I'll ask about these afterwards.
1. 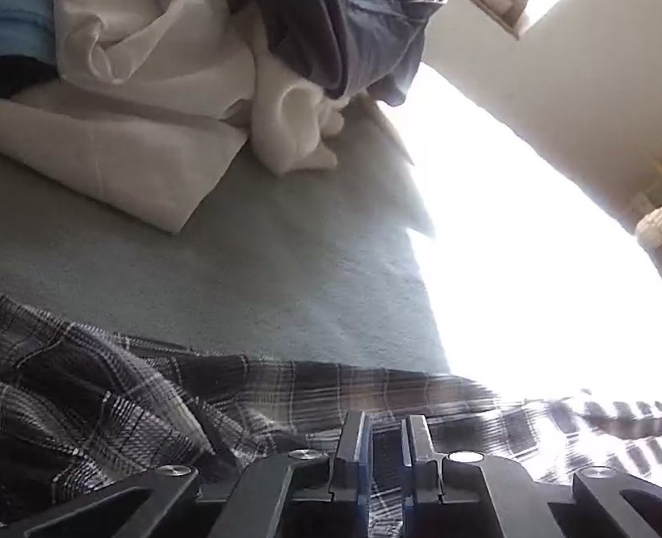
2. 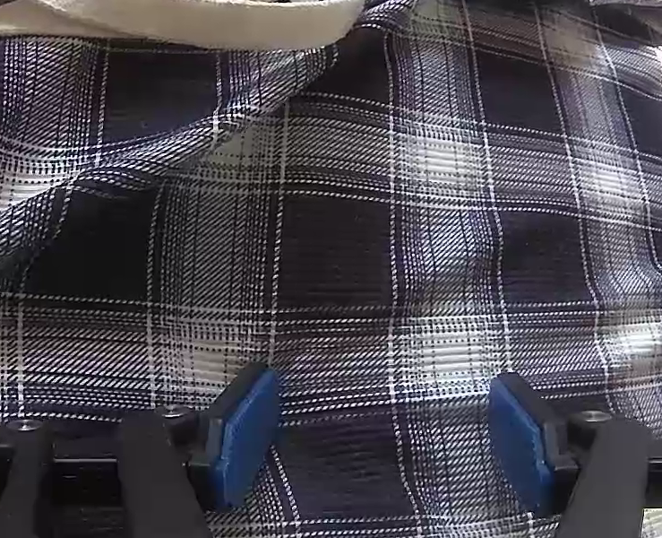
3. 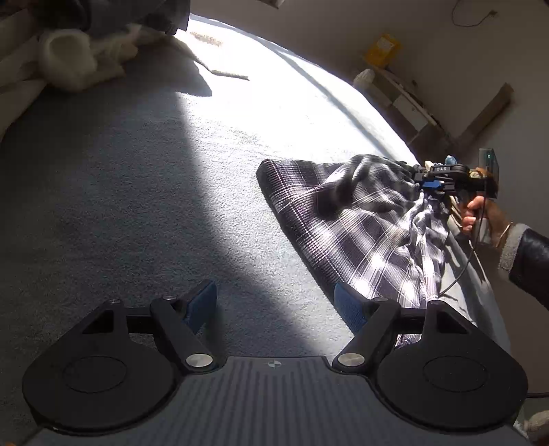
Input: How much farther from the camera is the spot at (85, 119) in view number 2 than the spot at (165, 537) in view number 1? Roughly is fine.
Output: 73 mm.
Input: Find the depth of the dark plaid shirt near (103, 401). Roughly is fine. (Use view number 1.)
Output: 176 mm.
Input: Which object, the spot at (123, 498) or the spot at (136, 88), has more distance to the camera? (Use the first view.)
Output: The spot at (136, 88).
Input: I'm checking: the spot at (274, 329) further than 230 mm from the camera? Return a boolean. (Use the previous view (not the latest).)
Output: False
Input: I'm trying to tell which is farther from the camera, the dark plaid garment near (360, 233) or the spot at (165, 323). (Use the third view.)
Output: The dark plaid garment near (360, 233).
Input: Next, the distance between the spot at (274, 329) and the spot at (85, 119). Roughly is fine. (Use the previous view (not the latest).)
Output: 69 mm.
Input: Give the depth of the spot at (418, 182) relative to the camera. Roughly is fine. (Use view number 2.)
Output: 184 mm.
